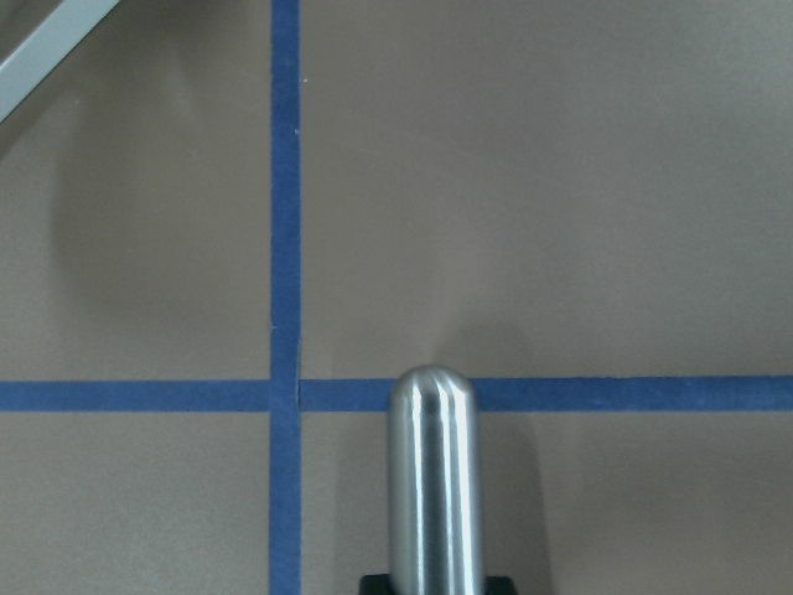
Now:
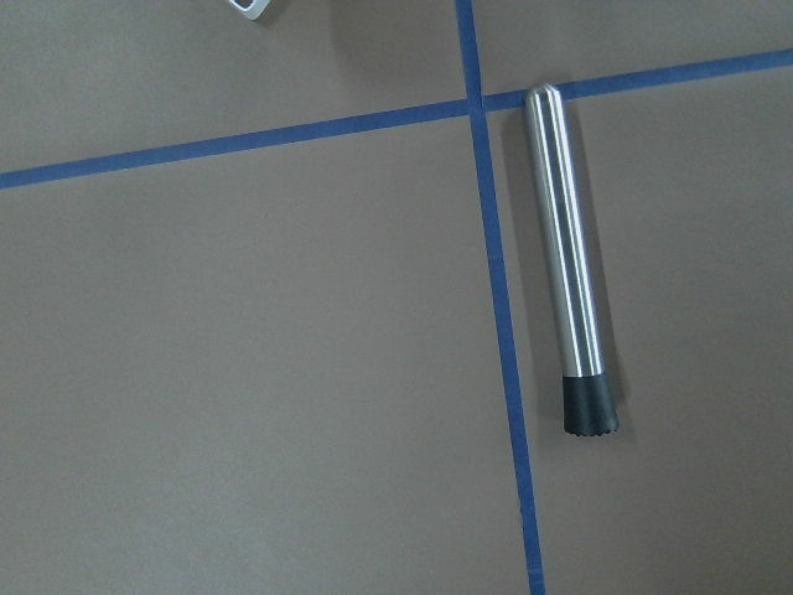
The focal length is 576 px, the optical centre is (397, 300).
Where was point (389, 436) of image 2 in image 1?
out of view
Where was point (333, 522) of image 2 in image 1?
out of view
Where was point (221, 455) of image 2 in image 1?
out of view
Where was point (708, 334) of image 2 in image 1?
out of view
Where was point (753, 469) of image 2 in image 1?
out of view
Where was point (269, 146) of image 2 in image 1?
out of view
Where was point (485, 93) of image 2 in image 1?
[305, 374]
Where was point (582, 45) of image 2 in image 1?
[505, 306]
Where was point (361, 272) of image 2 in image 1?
out of view
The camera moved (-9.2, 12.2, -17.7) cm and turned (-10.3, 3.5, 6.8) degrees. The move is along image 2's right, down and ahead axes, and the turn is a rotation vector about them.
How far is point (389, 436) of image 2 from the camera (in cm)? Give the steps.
In image 1: out of view, so can't triangulate
Depth by eye ≈ 37.5 cm
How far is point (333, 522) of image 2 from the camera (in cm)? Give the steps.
In image 1: out of view, so can't triangulate
Depth by eye ≈ 38.3 cm
